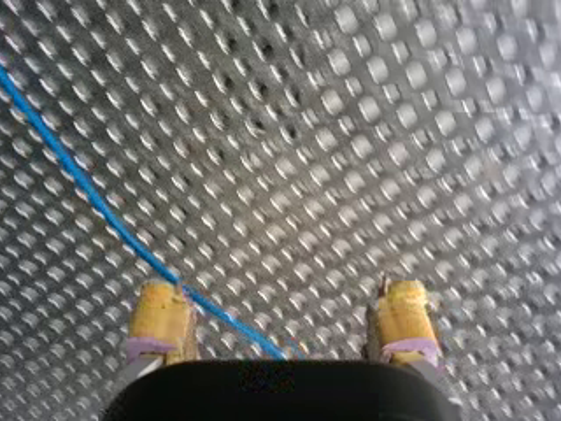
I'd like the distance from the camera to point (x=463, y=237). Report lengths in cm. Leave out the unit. 29.5
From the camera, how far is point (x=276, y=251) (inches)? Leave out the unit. 12.5
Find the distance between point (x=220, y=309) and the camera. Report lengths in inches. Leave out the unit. 13.2
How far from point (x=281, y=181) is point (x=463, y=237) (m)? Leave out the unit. 0.107
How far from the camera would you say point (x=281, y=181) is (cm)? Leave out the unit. 30.2
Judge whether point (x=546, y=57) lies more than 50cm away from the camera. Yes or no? no
